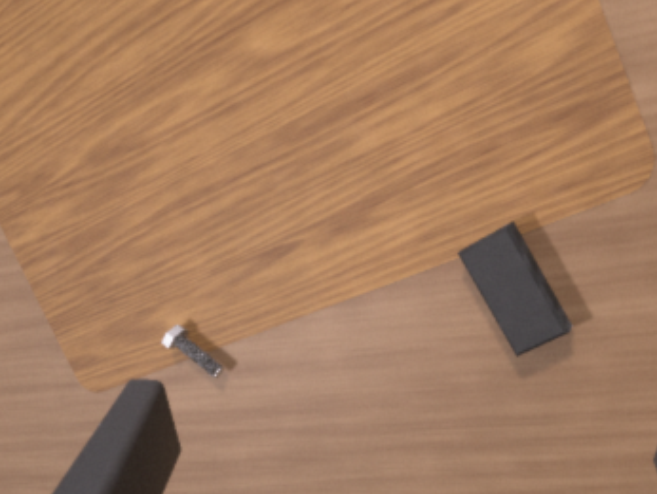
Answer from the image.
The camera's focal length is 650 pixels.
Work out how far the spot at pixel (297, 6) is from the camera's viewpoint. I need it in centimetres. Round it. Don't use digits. Twenty-three centimetres
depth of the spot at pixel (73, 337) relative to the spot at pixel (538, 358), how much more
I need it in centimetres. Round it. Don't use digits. Ten centimetres
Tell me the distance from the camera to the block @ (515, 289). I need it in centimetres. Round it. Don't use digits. Twenty centimetres
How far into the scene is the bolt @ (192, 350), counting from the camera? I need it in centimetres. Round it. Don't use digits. Twenty-seven centimetres
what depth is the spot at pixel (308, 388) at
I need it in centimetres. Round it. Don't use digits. Twenty-six centimetres
